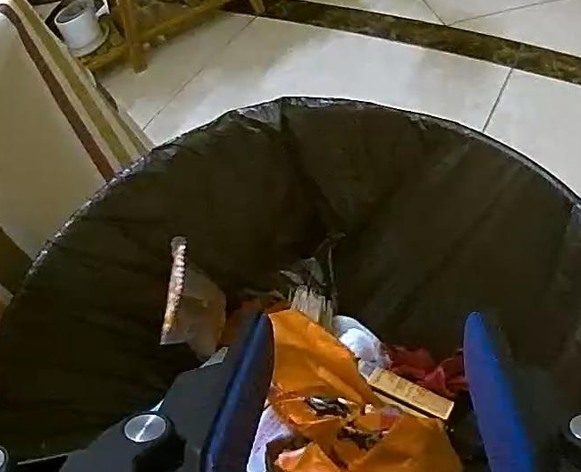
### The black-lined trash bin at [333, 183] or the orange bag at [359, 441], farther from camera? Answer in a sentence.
Between the orange bag at [359, 441] and the black-lined trash bin at [333, 183], the one that lies farther from the camera is the black-lined trash bin.

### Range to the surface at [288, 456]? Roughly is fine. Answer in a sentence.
The camera is separated from the surface at [288, 456] by 0.20 metres.

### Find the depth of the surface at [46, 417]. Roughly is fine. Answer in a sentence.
Relative to the camera, the surface at [46, 417] sits at a depth of 0.22 metres.

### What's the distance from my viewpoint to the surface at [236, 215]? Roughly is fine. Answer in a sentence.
The camera is separated from the surface at [236, 215] by 0.30 metres.

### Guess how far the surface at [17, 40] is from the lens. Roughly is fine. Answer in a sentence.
Relative to the camera, the surface at [17, 40] sits at a depth of 0.28 metres.

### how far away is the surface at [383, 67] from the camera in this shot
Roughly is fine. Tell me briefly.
The surface at [383, 67] is at a depth of 1.12 metres.

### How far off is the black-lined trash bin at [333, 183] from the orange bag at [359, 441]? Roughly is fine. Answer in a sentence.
The 3D distance between the orange bag at [359, 441] and the black-lined trash bin at [333, 183] comes to 0.14 metres.

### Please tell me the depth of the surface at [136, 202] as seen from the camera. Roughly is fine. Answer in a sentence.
In this image, the depth of the surface at [136, 202] is roughly 0.27 metres.

